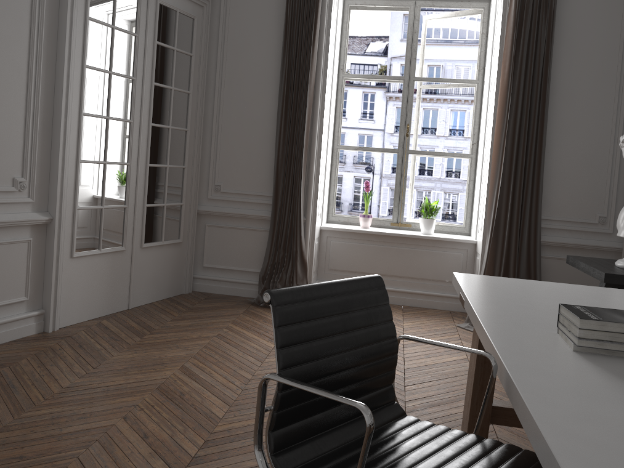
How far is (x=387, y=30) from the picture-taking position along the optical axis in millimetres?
8099

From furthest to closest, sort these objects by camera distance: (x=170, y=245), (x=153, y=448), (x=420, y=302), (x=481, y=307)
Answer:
(x=420, y=302)
(x=170, y=245)
(x=153, y=448)
(x=481, y=307)

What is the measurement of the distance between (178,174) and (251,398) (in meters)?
2.45

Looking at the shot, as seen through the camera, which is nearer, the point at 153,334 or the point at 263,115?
the point at 153,334

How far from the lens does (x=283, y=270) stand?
4.92 m

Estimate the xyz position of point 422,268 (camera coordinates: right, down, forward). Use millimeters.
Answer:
(1058, 323, 5240)

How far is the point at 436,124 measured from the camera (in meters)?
8.14

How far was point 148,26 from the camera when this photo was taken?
4195mm

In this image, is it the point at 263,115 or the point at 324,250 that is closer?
the point at 263,115

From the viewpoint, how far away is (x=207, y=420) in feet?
8.84

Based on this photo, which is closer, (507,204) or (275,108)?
(507,204)

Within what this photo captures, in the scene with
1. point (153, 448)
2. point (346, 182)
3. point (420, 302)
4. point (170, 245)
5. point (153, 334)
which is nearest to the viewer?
point (153, 448)

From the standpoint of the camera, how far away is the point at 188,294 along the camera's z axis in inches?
201

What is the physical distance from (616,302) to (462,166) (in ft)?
19.3

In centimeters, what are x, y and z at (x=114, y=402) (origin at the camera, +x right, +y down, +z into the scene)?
(-99, 84, 280)

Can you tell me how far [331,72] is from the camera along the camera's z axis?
16.6 feet

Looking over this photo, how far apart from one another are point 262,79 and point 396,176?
166 cm

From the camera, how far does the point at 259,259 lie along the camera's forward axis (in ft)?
16.8

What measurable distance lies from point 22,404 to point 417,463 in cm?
213

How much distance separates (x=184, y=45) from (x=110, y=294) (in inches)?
85.9

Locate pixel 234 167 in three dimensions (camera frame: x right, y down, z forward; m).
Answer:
(-0.73, -0.63, 5.07)

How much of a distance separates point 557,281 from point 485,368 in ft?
8.60

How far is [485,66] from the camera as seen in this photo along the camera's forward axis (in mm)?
5217
